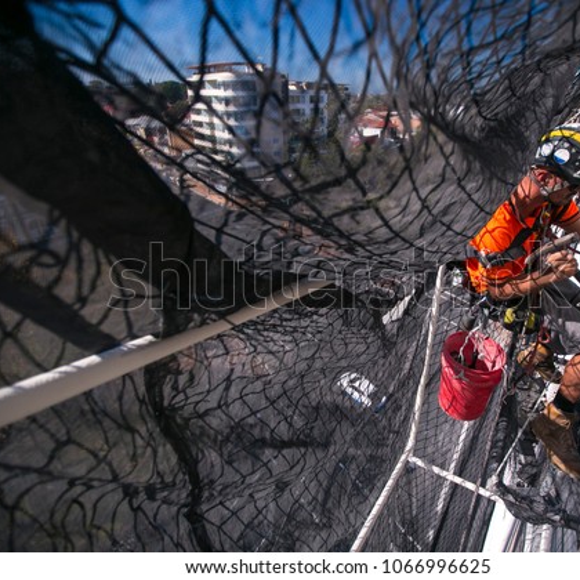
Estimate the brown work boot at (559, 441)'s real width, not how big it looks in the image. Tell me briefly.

I'd put it at 0.10m.

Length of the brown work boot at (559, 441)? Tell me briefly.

About 0.27m.

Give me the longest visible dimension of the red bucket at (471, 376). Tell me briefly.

I make the red bucket at (471, 376) about 0.29m.

